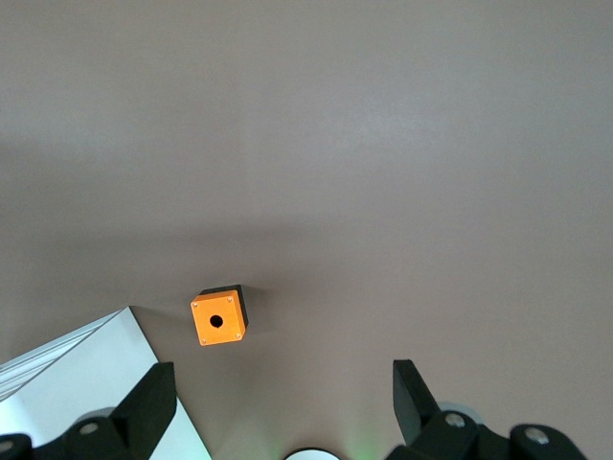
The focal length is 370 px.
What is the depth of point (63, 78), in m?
0.608
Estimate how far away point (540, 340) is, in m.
0.660
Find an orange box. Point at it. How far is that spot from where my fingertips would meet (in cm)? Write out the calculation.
Where the fingertips would meet: at (284, 366), depth ≈ 16.4 cm
Orange box: at (217, 310), depth ≈ 60.5 cm
Ahead = object depth − fingertip depth = 60.5 − 16.4 = 44.1 cm
Right of the fingertips ≈ -13.7 cm
Down from the fingertips ≈ 7.0 cm
Distance = √(ahead² + right² + down²) = √(44.1² + (-13.7)² + 7.0²) = 46.7 cm
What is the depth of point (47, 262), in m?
0.664
